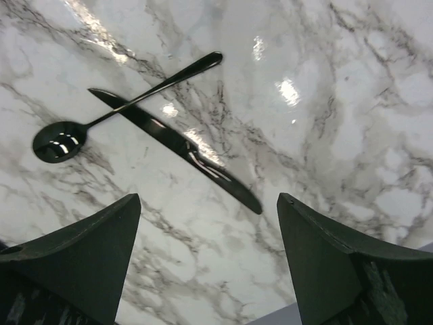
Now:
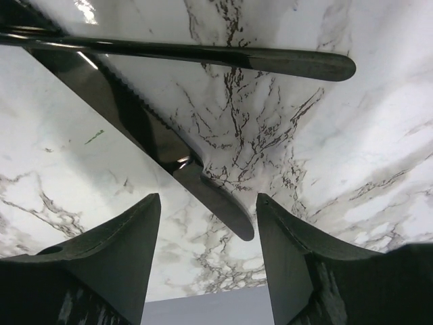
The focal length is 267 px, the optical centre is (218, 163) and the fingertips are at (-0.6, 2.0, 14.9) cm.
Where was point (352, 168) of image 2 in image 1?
[287, 112]
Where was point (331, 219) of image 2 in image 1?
[327, 162]
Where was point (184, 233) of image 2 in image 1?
[226, 210]
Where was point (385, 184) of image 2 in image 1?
[331, 113]
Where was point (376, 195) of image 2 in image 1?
[337, 126]
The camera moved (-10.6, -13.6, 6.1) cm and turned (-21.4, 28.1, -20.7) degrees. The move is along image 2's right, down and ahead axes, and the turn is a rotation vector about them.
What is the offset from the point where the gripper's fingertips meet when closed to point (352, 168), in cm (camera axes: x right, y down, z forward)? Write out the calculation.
Match in image 1: (287, 112)
Lens distortion: small
Without the rotation = (287, 112) rotated by (21.4, -28.1, 20.7) degrees = (191, 6)
Disparity in y = 6 - 168 = -162 px
Pixels from centre = 6 - 163 = -157 px
Depth = (focal length * move down - pixels from centre * move ahead) / disparity = (267 * (-13.6) - (-157) * 6.1) / (-162) = (-3631.2 - (-957.7)) / (-162) = -2673.5 / (-162) = 16.5 cm
Right of the camera = (x - centre x) * depth / focal length = (352 - 218) * 16.5 / 267 = 8.3 cm
Down from the camera = (y - centre y) * depth / focal length = (168 - 163) * 16.5 / 267 = 0.3 cm
From the fingertips = (right, down, depth) - fingertips = (8.3, 0.3, 16.5) - (-0.6, 2.0, 14.9) = (8.9, -1.7, 1.6) cm
If I closed now, would that point be between the fingertips? no
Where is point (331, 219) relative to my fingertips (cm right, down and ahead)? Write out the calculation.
Match in image 1: (327, 162)
Lens distortion: small
Without the rotation = (327, 162) rotated by (21.4, -28.1, 20.7) degrees = (206, 77)
Disparity in y = 77 - 219 = -142 px
Pixels from centre = 77 - 163 = -86 px
Depth = (focal length * move down - pixels from centre * move ahead) / disparity = (267 * (-13.6) - (-86) * 6.1) / (-142) = (-3631.2 - (-524.6)) / (-142) = -3106.6 / (-142) = 21.9 cm
Right of the camera ≈ 9.4 cm
Down from the camera ≈ 4.6 cm
From the fingertips = (right, down, depth) - fingertips = (9.4, 4.6, 21.9) - (-0.6, 2.0, 14.9) = (10.0, 2.6, 7.0) cm
If I closed now, would that point be between the fingertips? no
